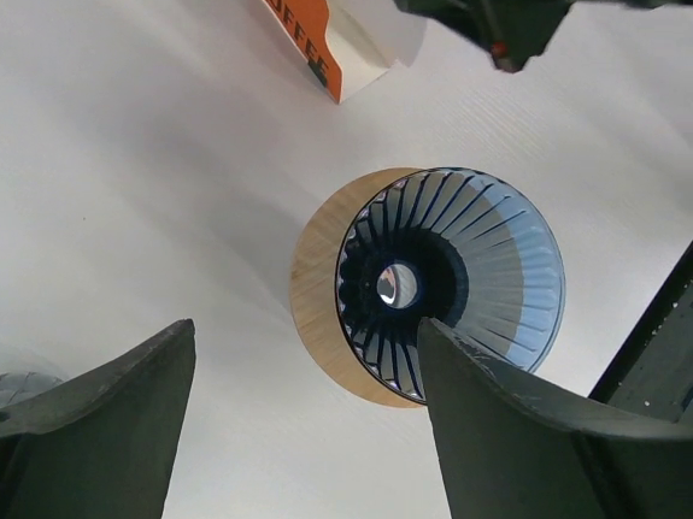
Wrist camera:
- How far in front of the end effector tip, along its axis, is the orange label?
- 10.8 inches
- Determine the left-right offset of the orange label from the fingertips.
- Left by 0.3 inches
